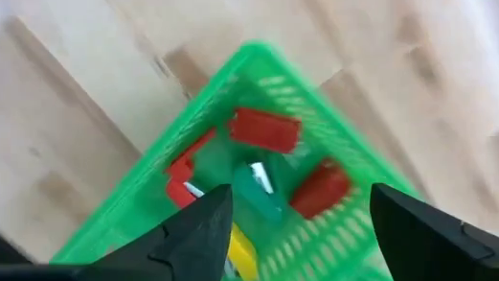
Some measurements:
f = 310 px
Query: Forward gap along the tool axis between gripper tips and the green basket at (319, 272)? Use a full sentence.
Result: The remaining forward travel before the fingers are even with the green basket at (319, 272) is 3.4 cm.
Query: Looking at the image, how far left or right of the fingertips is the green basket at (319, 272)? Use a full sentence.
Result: The lateral offset of the green basket at (319, 272) from the gripper fingertips is 1.1 cm right.
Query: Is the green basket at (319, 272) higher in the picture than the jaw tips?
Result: No.
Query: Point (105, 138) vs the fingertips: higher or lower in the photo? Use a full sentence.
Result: Point (105, 138) is higher in the photo.
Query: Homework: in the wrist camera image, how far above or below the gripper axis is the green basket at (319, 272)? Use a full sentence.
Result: Viewed through the wrist-mounted camera, the green basket at (319, 272) is displaced vertically from the gripper's boresight by 6.8 cm down.
